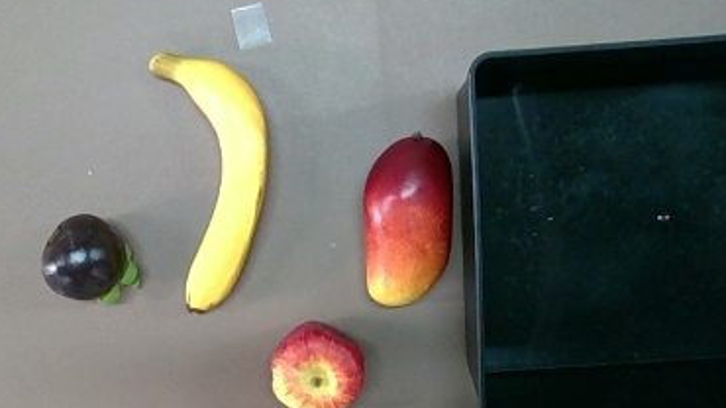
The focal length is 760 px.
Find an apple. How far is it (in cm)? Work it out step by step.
Pixel: (316, 361)
Endpoints: (275, 349), (360, 391)
Size in pixels = √((360 − 275)² + (391 − 349)²) = 95 px
Real size ≈ 6.8 cm
Depth = focal length × real size / size in pixels = 760 × 6.8 / 95 = 54.4 cm
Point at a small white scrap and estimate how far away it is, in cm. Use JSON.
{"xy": [252, 24], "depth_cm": 55.7}
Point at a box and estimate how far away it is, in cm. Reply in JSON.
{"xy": [691, 206], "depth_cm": 56.8}
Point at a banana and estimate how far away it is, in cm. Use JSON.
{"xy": [212, 83], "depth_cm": 53.6}
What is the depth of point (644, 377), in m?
0.56
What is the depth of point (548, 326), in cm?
58.8
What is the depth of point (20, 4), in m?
0.56
